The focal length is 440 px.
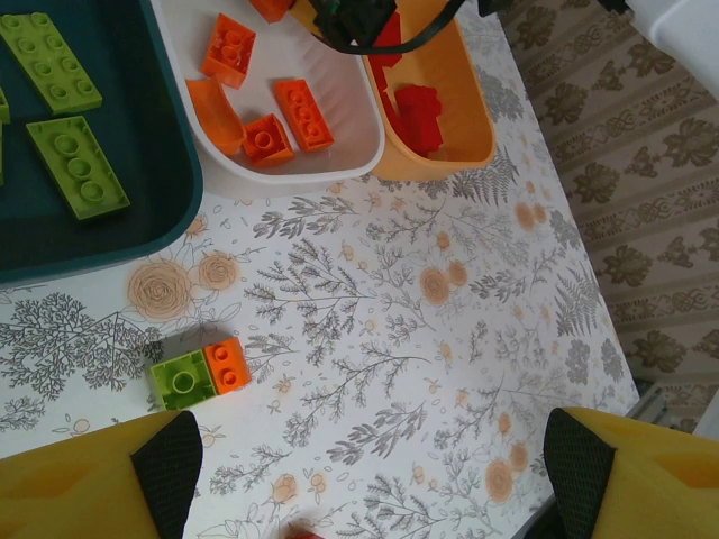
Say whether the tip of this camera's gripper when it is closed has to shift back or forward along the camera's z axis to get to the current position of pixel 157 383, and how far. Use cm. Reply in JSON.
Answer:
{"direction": "forward", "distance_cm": 16.2}

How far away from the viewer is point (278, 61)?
39.8 centimetres

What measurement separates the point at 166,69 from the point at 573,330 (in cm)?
55.0

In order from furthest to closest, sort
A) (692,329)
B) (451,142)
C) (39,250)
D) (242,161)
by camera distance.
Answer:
(692,329)
(451,142)
(242,161)
(39,250)

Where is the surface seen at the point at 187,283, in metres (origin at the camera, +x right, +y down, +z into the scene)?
(-0.122, 0.009, 0.302)

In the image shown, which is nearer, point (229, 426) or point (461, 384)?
point (229, 426)

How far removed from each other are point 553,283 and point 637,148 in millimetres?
259

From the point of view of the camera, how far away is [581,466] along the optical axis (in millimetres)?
78

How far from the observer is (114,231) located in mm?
277

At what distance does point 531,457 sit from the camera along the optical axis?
0.47 meters

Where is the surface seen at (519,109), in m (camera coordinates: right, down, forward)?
(0.235, -0.242, 0.655)

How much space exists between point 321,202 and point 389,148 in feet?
0.25

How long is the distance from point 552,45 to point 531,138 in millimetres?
189

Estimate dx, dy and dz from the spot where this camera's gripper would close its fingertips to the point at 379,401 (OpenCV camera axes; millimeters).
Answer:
(12, 77, 277)

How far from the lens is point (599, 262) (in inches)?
28.23

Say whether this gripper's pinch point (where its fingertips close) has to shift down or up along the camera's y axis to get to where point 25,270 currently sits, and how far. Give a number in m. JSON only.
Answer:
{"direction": "up", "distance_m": 0.034}

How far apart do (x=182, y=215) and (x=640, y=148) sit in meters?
0.66

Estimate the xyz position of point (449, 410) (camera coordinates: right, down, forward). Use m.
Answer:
(0.082, 0.133, 0.415)

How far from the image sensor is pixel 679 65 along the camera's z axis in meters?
0.59

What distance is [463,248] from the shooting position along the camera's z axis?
0.49 meters

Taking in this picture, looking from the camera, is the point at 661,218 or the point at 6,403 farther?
the point at 661,218

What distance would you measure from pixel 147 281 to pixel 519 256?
43.1 cm

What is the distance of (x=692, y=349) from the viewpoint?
63.7 cm

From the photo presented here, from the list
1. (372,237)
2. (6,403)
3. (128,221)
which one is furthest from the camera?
(372,237)

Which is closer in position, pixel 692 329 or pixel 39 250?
pixel 39 250

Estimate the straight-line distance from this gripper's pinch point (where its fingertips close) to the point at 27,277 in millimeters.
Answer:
187

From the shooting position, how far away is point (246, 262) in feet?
1.09
